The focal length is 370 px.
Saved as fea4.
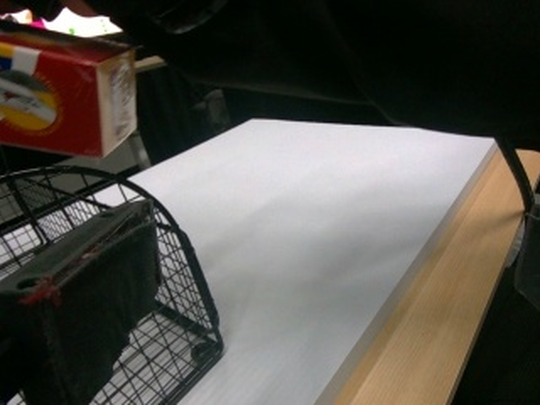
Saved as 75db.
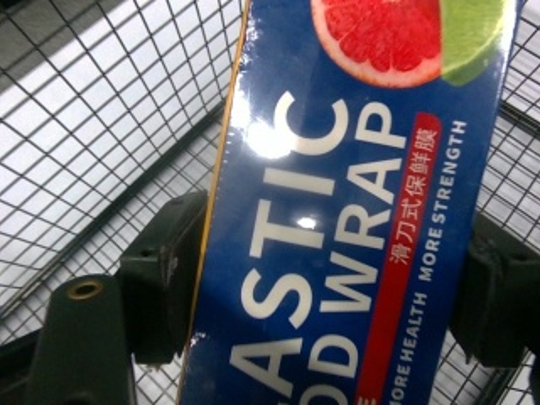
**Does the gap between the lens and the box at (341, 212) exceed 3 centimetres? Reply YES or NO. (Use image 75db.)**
YES

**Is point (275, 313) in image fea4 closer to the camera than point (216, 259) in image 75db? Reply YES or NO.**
NO

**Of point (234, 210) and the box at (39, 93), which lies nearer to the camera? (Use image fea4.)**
the box at (39, 93)

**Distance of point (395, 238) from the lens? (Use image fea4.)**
34.2 centimetres

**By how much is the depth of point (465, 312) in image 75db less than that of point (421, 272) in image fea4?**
24.7 centimetres

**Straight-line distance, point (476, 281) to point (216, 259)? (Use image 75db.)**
4.8 centimetres

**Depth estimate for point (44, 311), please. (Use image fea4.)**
5.7 centimetres

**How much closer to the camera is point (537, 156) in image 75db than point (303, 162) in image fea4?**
34.7 centimetres

